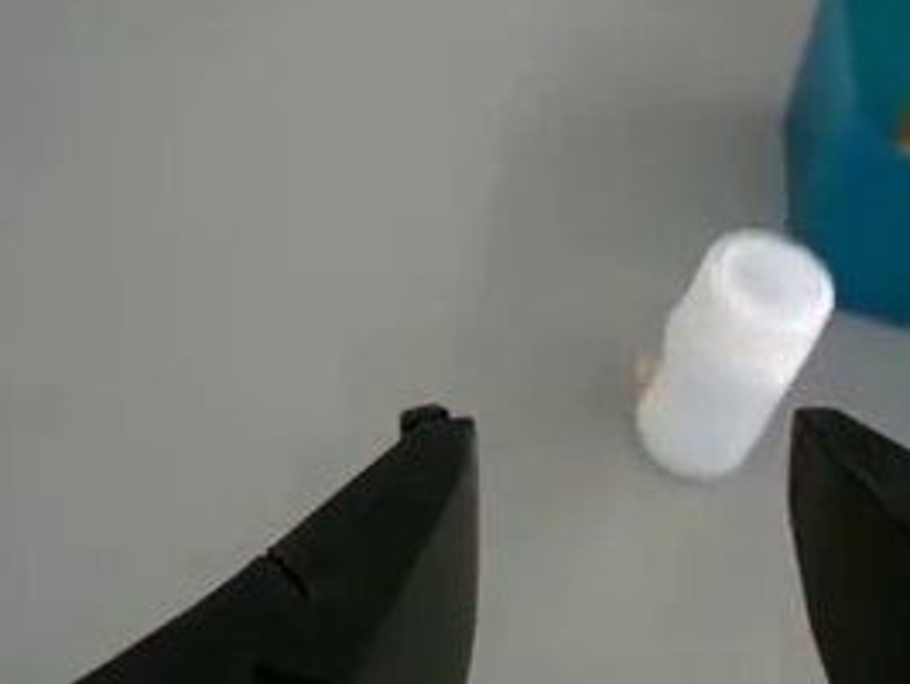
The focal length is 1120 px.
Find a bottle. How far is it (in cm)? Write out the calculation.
Position in the image: (747, 319)
Opposite edges: (667, 320), (789, 389)
Size in pixels = sqrt((789 - 667)^2 + (389 - 320)^2) = 140 px
Physical size ≈ 3.3 cm
Distance = focal length * physical size / size in pixels = 1120 * 3.3 / 140 = 26.4 cm
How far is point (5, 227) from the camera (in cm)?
30.1
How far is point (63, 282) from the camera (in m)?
0.29
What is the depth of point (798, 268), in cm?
26.1
